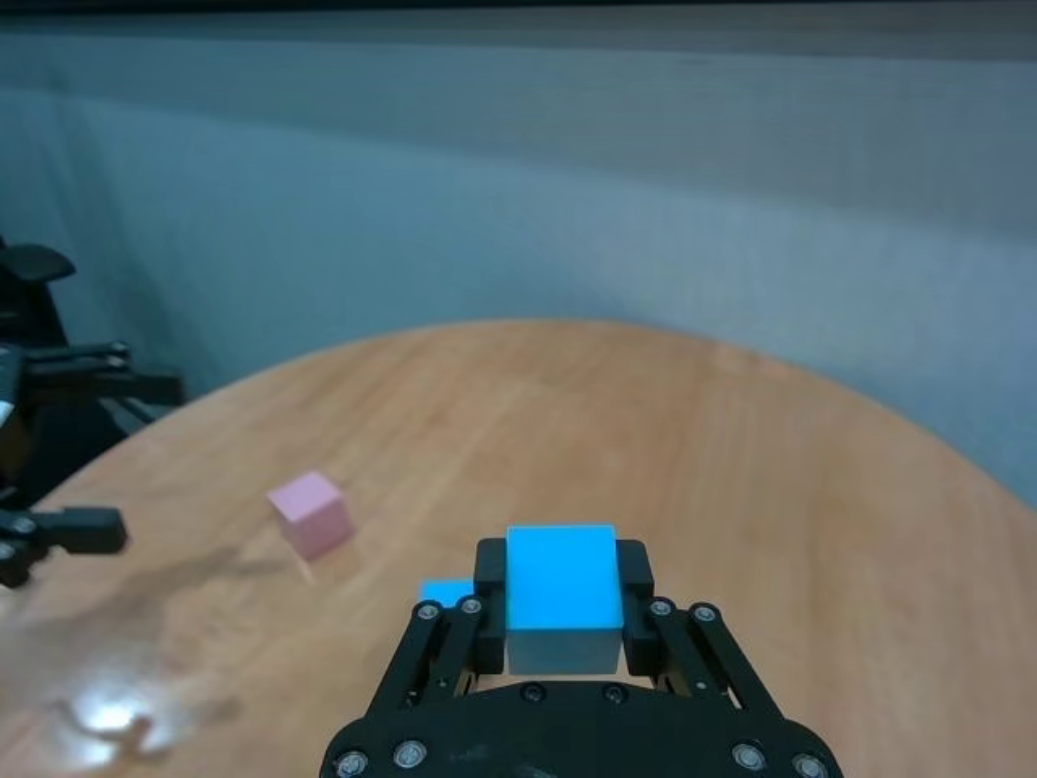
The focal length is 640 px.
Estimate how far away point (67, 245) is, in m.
1.50
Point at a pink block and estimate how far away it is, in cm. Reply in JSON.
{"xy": [311, 506], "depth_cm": 33.9}
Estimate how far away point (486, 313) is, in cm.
68.2
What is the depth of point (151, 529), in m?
0.37
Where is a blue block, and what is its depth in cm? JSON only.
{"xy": [563, 574], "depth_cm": 15.3}
